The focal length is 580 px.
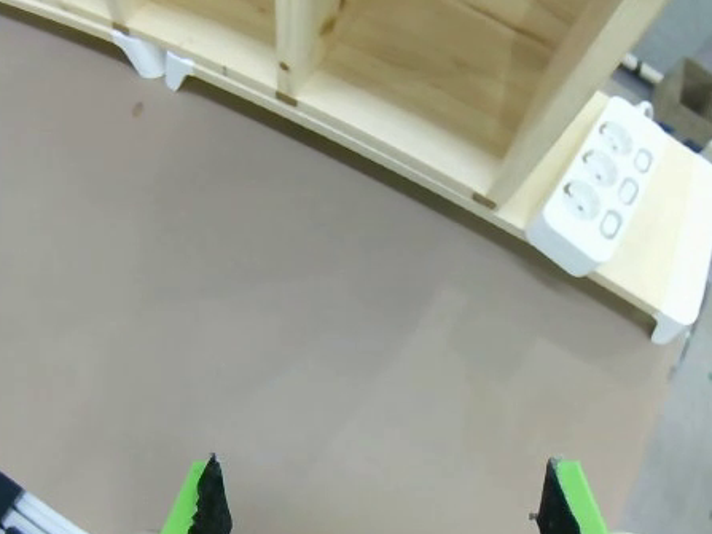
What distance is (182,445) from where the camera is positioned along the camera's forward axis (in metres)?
0.443

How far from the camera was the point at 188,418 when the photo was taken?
0.451 metres

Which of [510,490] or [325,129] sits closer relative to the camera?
[510,490]

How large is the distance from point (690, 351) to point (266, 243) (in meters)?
1.466

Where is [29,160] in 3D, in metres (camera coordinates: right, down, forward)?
(-0.327, -0.113, 0.511)

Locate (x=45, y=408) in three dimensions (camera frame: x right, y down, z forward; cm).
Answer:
(-26.9, 11.8, 43.8)

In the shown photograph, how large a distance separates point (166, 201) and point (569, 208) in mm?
353

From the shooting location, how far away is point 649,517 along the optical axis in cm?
131.8

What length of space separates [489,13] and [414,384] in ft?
1.183

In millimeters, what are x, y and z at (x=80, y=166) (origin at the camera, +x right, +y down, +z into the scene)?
(-267, -101, 514)

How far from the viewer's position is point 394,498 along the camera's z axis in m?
0.448

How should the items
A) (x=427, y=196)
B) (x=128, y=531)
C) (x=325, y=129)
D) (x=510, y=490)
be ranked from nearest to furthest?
(x=128, y=531), (x=510, y=490), (x=325, y=129), (x=427, y=196)

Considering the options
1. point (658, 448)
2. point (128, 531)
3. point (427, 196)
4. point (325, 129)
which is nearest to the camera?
point (128, 531)

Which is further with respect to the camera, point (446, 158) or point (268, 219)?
point (268, 219)

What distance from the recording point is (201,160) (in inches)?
20.82

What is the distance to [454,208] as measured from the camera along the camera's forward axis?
1.774ft

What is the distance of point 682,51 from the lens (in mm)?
1765

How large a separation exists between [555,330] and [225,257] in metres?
0.307

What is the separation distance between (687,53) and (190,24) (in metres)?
1.916

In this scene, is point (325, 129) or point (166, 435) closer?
point (166, 435)

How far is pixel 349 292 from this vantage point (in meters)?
0.502

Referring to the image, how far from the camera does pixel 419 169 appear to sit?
19.01 inches

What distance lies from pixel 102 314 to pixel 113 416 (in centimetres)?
9.0
